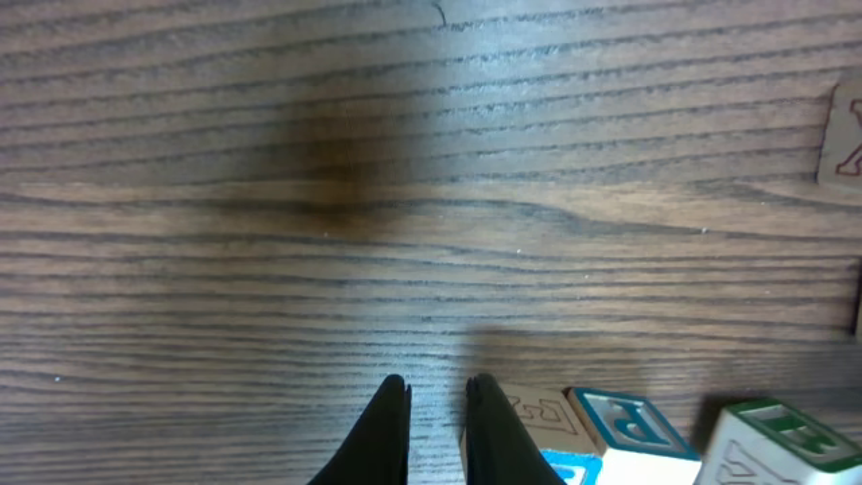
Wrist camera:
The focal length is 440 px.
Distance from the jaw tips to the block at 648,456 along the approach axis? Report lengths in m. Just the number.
0.011

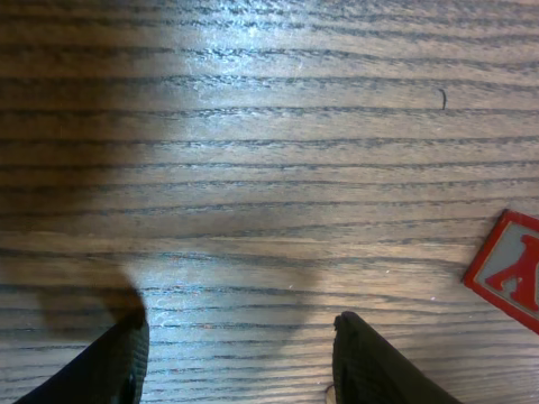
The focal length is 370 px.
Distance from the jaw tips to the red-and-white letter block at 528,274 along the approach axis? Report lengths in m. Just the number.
0.017

